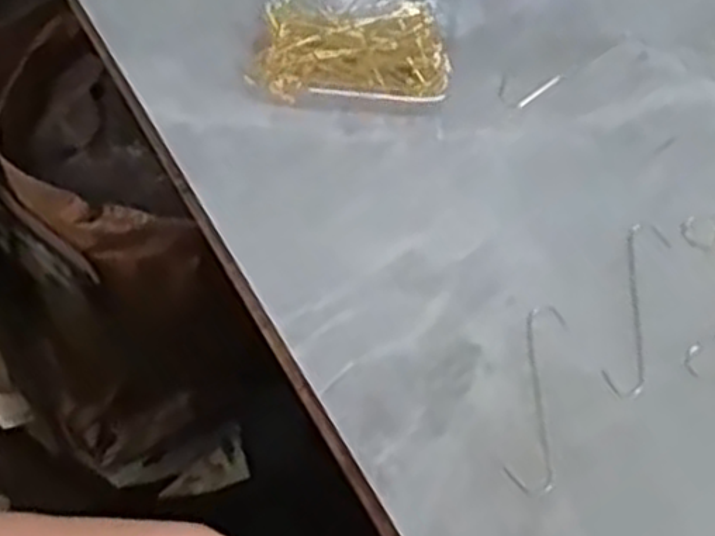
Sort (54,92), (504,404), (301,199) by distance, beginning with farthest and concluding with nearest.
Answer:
(54,92), (301,199), (504,404)

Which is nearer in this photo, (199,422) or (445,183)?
(445,183)

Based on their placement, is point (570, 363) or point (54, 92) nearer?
point (570, 363)

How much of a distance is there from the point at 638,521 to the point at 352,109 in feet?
0.58

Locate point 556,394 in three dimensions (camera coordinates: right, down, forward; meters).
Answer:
(0.066, 0.042, 0.323)

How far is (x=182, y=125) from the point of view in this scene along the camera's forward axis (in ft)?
1.20

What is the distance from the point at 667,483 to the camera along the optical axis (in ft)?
1.02

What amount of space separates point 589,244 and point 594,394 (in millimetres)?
54

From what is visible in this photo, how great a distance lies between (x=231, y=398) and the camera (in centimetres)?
102.0

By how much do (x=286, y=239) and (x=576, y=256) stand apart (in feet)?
0.34

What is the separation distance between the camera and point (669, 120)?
0.36 m

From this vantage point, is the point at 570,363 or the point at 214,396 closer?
the point at 570,363

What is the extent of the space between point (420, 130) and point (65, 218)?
15.80 inches

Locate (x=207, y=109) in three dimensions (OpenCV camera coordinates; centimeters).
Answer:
(-5.6, -6.0, 36.9)

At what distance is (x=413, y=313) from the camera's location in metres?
0.34

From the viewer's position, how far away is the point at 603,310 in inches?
13.08

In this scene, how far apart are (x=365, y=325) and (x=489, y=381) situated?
0.05m

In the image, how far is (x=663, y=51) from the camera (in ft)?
1.22

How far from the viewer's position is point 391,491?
1.030 feet

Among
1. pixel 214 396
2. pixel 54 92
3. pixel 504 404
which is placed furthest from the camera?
pixel 214 396

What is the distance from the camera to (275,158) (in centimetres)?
36.4

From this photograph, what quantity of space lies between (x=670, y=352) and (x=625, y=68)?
11.4 centimetres

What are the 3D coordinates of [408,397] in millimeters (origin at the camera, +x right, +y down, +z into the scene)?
(17, 43, 325)
